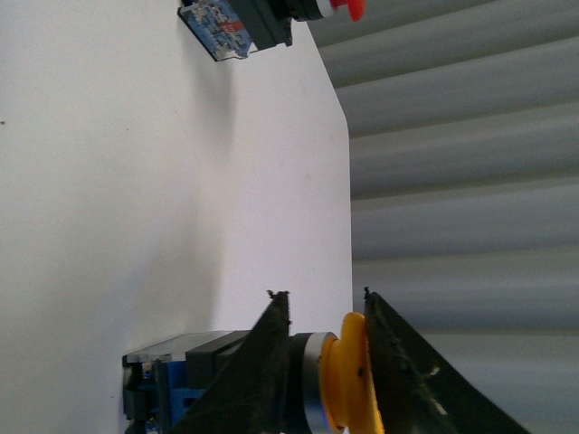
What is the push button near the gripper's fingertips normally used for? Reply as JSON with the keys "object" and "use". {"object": "push button", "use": "pressing to switch or control an electrical circuit or machine"}
Which one is farther, camera-wise: the spot at (61, 360) or the red-topped button at (262, 23)? The red-topped button at (262, 23).
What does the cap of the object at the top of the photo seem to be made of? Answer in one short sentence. It seems to be made of plastic.
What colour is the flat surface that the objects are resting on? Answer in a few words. White or off-white
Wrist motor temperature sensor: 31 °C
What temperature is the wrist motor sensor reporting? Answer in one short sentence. The wrist motor sensor is reporting 31 °C.
Measure the straight-line distance from the spot at (164, 93) to the red-topped button at (262, 23). About 54 mm.
